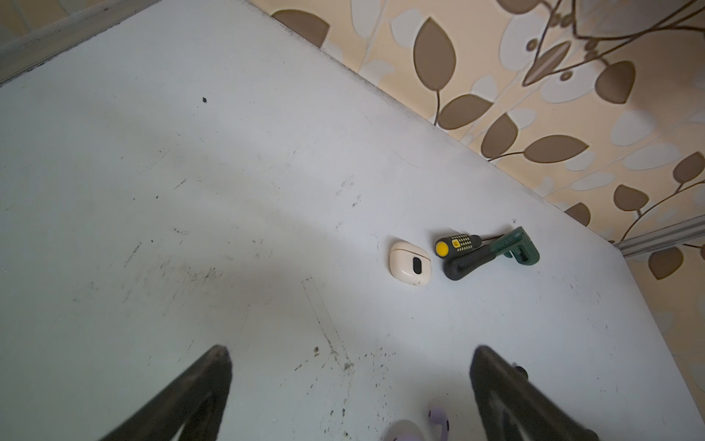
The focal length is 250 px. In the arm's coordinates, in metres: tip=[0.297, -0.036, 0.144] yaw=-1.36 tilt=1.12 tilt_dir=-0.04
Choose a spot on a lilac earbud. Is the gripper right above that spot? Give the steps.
Lilac earbud: pixel (437, 414)
Spot straight below the gripper: (269, 381)
Error right in the image ~ 0.158 m
Error up in the image ~ -0.023 m
Image right, in the arm's axes = (cos(yaw), sin(yaw)) = (cos(-1.36), sin(-1.36)) = (0.209, -0.978)
Image up, in the arm's axes = (-sin(yaw), cos(yaw)) = (0.978, 0.209)
Move = error right * image right + error up * image up = 0.158 * (0.209, -0.978) + (-0.023) * (0.978, 0.209) = (0.011, -0.159) m
New position = tip + move = (0.297, -0.036) + (0.011, -0.159) = (0.308, -0.195) m
Length of the move = sqrt(0.011**2 + (-0.159)**2) = 0.159 m
Lined up (within 0.02 m)? 0.159 >= 0.02, so no
